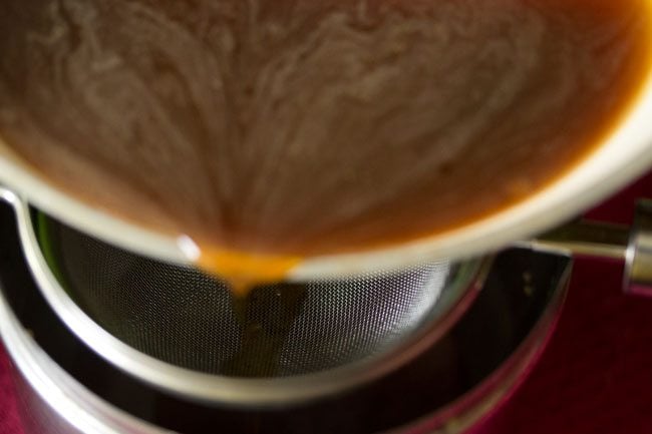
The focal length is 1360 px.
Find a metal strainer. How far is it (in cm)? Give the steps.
Position in the image: (239, 332)
Opposite edges: (46, 296), (443, 332)
Apparent size = sqrt((443 - 46)**2 + (332 - 296)**2) = 399 px
Real size ~ 7.0 cm
Depth = focal length * real size / apparent size = 1360 * 7.0 / 399 = 23.9 cm
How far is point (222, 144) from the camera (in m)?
0.21
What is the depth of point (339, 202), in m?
0.20
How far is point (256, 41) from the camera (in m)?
0.23
